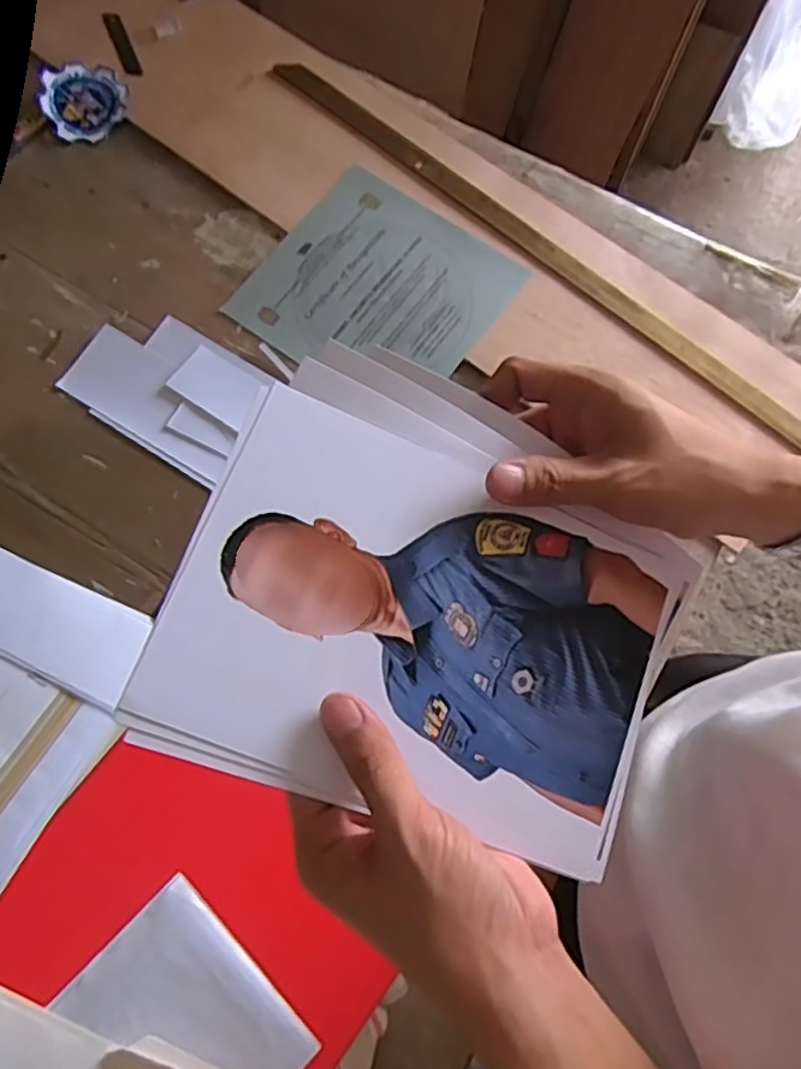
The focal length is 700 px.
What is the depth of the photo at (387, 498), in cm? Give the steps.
Edges: (175, 572), (640, 728)
Physical size ~ 21.2 cm
Size in pixels = sqrt((640 - 175)**2 + (728 - 572)**2) = 490 px
Distance from the camera = focal length * physical size / size in pixels = 700 * 21.2 / 490 = 30.3 cm
